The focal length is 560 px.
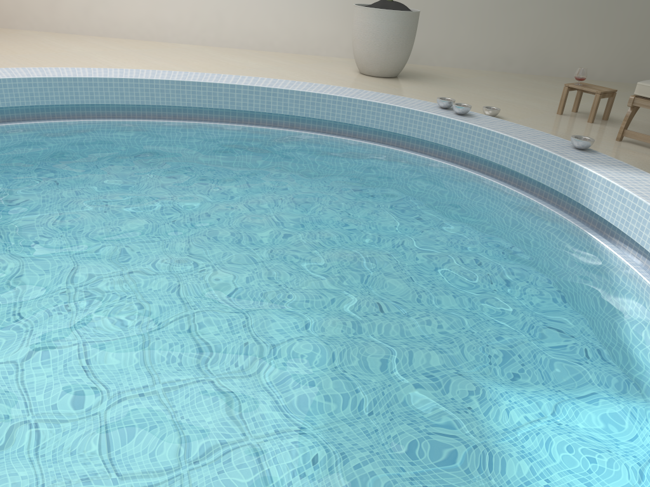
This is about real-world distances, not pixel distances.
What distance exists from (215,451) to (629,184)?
2547 millimetres

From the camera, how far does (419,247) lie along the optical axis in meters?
2.85

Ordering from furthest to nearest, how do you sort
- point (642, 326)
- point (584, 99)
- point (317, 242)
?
1. point (584, 99)
2. point (317, 242)
3. point (642, 326)

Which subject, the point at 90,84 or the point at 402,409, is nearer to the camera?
the point at 402,409

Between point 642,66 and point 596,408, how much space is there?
6248 millimetres

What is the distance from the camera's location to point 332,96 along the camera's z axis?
14.4 feet

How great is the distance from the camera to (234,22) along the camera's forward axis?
21.2ft

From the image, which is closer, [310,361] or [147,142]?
[310,361]

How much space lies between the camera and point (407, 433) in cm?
170

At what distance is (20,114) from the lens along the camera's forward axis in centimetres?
418

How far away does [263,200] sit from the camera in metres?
3.23

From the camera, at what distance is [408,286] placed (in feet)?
8.18

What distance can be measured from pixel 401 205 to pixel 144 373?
1.95m

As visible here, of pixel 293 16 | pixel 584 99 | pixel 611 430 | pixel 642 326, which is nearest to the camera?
pixel 611 430

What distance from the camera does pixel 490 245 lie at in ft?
9.69

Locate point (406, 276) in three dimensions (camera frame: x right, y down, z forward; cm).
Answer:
(37, 15, 257)

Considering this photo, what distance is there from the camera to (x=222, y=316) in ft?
7.11

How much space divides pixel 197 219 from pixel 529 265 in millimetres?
1694

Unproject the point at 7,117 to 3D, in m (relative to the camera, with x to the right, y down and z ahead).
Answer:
(-2.33, -0.93, 4.14)

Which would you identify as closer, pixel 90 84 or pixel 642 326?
pixel 642 326

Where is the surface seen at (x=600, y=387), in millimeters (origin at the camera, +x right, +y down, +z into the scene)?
(970, 506, 1980)

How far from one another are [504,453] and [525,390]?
1.07ft

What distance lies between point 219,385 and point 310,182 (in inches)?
76.8
